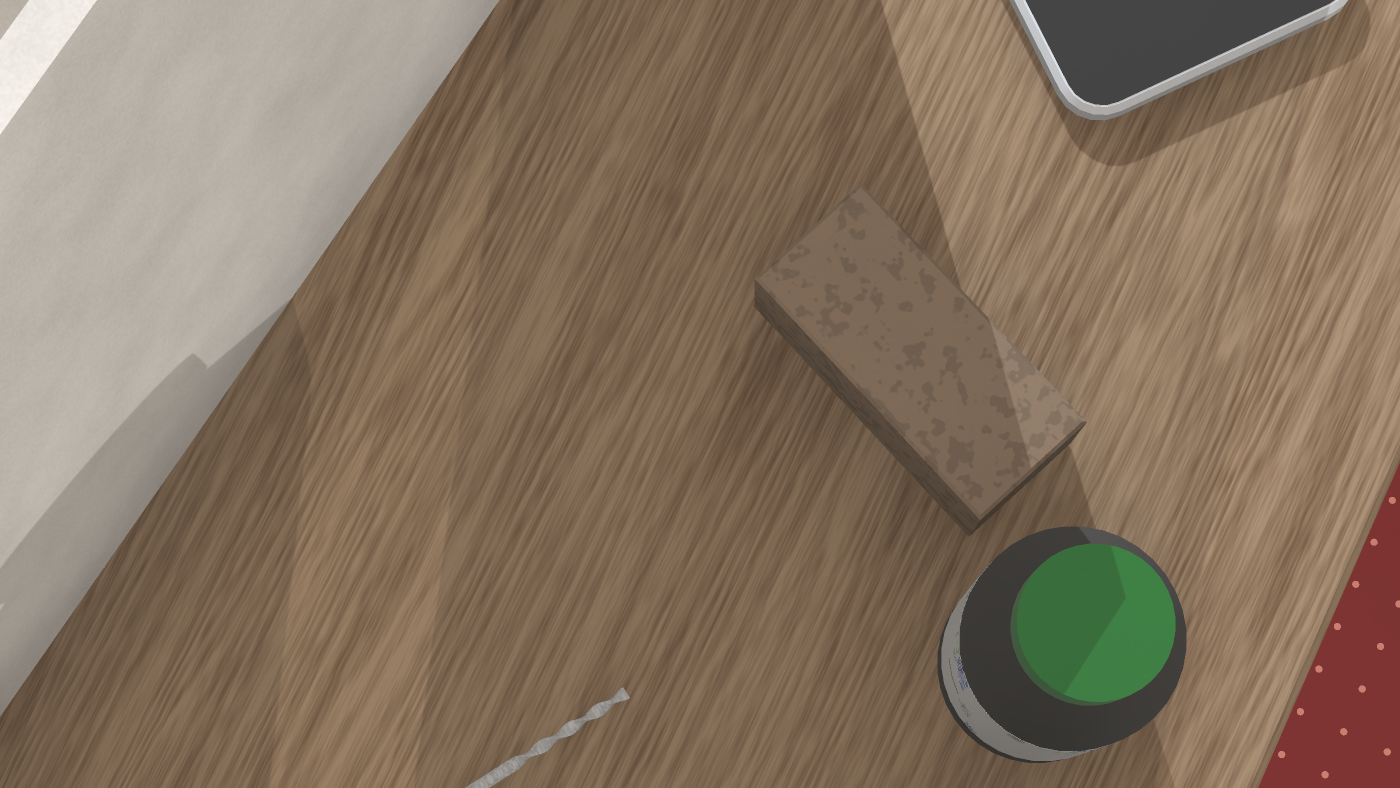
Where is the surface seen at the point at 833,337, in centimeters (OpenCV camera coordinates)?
(3.0, -1.3, 63.5)

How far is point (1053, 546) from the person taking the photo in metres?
0.570

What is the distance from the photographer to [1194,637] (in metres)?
0.657

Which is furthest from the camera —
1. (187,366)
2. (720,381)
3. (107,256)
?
(720,381)

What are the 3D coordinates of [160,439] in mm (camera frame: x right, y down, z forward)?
(-121, 10, 643)

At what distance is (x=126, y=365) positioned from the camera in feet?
1.926

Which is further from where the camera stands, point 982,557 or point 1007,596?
point 982,557

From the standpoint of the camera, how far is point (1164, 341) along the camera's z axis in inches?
26.33

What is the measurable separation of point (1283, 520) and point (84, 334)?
0.279 metres

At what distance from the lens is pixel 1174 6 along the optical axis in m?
0.673

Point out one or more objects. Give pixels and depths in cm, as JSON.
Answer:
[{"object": "box", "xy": [915, 359], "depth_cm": 63.4}]

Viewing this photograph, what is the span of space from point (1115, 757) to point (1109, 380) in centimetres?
8.7

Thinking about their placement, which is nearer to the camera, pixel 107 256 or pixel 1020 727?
pixel 107 256

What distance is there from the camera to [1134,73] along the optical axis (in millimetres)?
671

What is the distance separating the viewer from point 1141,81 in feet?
2.199

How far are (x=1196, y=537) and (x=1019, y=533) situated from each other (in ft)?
0.134

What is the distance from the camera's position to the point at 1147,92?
67.0cm

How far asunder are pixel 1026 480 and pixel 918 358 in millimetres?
38
